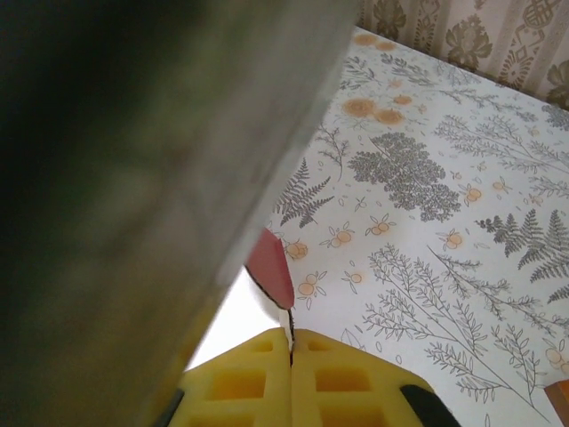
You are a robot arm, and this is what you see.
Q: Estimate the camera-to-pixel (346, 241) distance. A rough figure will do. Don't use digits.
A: thirty-one centimetres
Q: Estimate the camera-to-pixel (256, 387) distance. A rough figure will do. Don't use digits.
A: seven centimetres
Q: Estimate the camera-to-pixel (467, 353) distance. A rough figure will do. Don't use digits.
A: twenty-four centimetres
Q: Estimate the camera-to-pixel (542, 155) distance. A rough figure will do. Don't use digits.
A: thirty-five centimetres
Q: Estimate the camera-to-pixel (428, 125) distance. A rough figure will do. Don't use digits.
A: forty centimetres
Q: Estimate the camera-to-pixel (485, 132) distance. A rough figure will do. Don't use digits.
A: thirty-eight centimetres
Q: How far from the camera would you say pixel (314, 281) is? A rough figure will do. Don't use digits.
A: twenty-nine centimetres
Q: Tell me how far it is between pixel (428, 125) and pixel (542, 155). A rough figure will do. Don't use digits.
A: twelve centimetres
